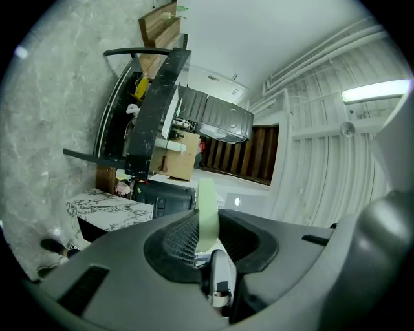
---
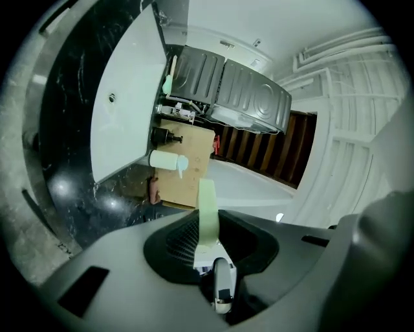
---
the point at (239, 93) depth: 74cm
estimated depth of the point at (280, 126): 89cm
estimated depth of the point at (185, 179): 60cm
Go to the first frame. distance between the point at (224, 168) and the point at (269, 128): 154cm
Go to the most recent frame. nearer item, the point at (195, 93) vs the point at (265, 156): The point at (195, 93)
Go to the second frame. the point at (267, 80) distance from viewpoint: 73cm
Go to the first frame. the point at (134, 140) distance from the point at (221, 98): 389cm
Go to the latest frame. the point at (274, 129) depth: 93cm
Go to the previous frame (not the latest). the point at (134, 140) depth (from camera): 49cm
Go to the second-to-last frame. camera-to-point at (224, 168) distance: 274cm
